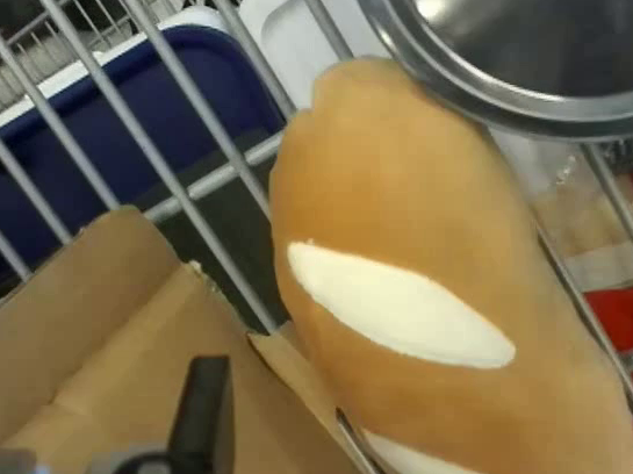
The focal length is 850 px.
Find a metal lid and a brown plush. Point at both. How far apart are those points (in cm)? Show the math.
Metal lid: at (585, 1), depth ~ 16.2 cm
Brown plush: at (394, 187), depth ~ 17.4 cm
Difference in the image plane ~ 4.9 cm
Depth difference = 17.4 - 16.2 = 1.2 cm
Straight-line distance = sqrt(difference in the image plane**2 + depth difference**2) = sqrt(4.9**2 + 1.2**2) = 5.0 cm
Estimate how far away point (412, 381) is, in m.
0.180
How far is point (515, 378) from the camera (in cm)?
17.7
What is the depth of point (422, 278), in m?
0.174
